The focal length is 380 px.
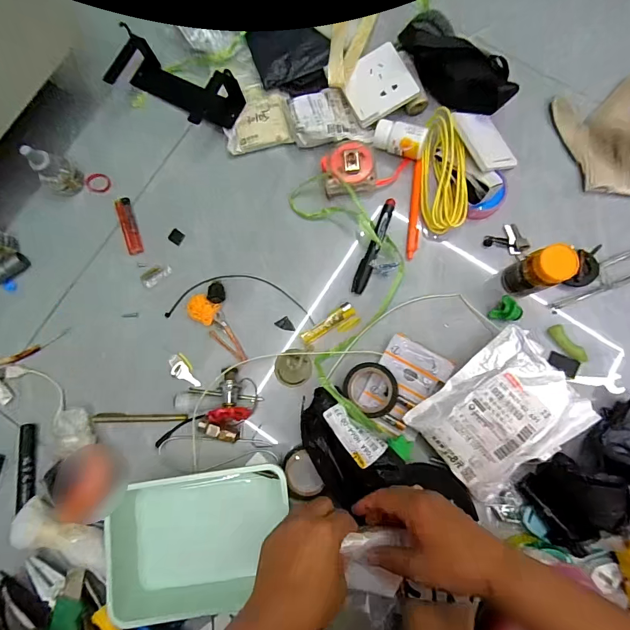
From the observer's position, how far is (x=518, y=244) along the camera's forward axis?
494 millimetres

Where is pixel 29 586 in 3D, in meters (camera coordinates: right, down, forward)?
(-0.342, 0.326, 0.450)

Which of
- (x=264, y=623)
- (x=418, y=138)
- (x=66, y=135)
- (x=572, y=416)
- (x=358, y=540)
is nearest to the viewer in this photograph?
(x=264, y=623)

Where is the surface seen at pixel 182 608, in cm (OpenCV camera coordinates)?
(-16.0, 35.4, 45.3)

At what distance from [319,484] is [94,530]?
0.883ft

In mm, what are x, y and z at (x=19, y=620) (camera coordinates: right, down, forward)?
(-341, 352, 433)

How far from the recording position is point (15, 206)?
0.535 metres

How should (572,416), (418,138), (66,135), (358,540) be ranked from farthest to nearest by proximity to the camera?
(66,135) → (418,138) → (572,416) → (358,540)

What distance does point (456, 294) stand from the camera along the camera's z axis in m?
0.496

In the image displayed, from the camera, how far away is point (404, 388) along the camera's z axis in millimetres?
468

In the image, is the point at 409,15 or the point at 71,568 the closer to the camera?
the point at 71,568

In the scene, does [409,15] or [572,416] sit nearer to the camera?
[572,416]

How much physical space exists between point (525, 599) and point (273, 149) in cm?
55.1

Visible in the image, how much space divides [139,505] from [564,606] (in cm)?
42.8

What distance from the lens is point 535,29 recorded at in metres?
0.540

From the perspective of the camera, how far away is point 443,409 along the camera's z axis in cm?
44.2

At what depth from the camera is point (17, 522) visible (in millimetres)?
457

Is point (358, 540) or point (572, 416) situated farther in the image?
point (572, 416)

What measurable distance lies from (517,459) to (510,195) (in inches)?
13.41

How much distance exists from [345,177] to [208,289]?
0.232 m

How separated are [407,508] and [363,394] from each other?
163 mm

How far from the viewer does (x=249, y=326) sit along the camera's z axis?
0.494 metres

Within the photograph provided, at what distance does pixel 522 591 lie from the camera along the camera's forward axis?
0.280 metres
